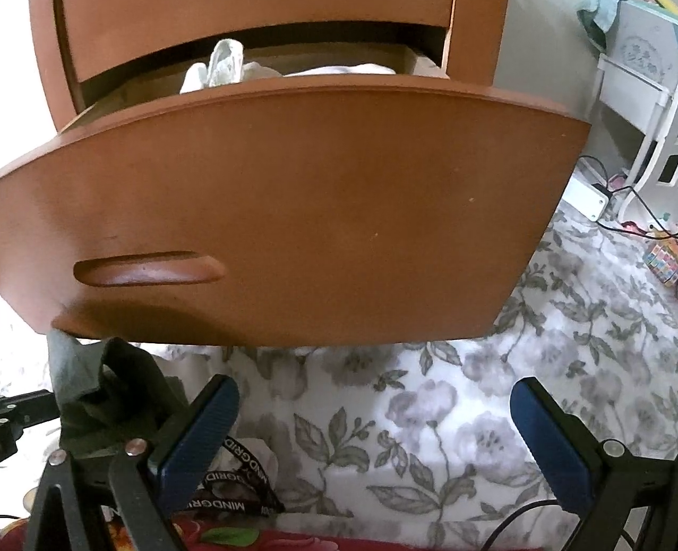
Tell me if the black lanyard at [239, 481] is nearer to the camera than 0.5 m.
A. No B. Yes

B. Yes

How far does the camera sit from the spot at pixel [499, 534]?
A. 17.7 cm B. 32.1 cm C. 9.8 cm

A. 17.7 cm

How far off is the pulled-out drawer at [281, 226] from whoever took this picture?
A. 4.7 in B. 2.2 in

A. 4.7 in

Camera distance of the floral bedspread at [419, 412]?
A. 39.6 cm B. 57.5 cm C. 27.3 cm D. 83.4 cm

C. 27.3 cm

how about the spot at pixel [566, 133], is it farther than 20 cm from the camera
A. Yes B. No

B. No

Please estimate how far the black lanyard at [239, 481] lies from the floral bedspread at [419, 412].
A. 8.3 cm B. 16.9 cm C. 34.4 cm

B. 16.9 cm

